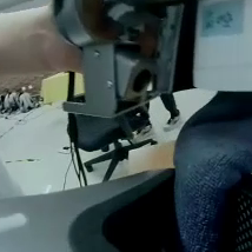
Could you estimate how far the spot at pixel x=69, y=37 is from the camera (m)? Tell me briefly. 0.136 m or so.
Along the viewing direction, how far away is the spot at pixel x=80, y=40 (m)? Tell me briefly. Maybe 0.134 m.
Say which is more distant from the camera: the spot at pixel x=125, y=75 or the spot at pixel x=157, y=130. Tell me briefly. The spot at pixel x=157, y=130 is farther.
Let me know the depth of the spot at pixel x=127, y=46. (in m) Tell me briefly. Somewhere near 0.137 m.
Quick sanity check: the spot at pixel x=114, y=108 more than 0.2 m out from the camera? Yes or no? no
